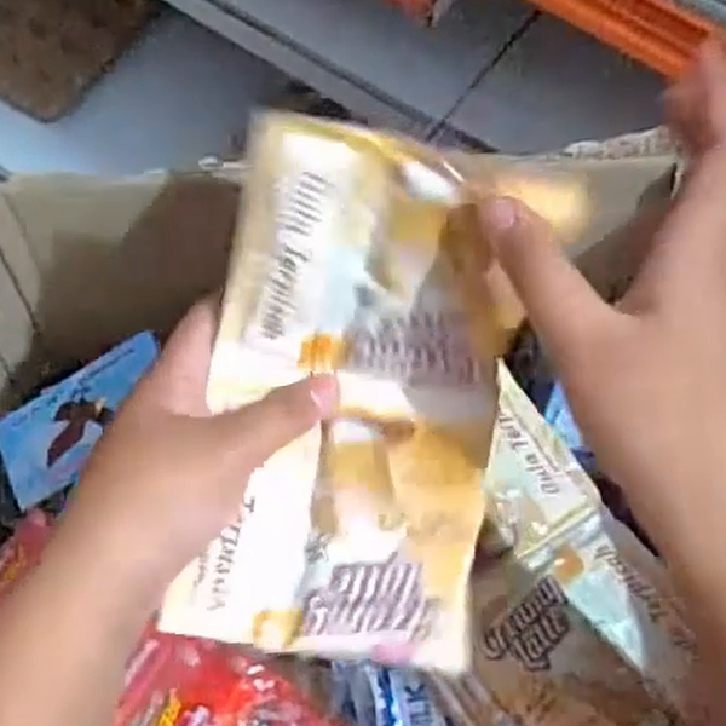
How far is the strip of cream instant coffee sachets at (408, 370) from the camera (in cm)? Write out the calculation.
Edges: (405, 137), (310, 656)
True size ≈ 18.6 cm
Size in pixels = √((405 − 310)² + (656 − 137)²) = 528 px
Focal length ≈ 940 px
Distance from the camera = focal length × true size / size in pixels = 940 × 18.6 / 528 = 33.1 cm
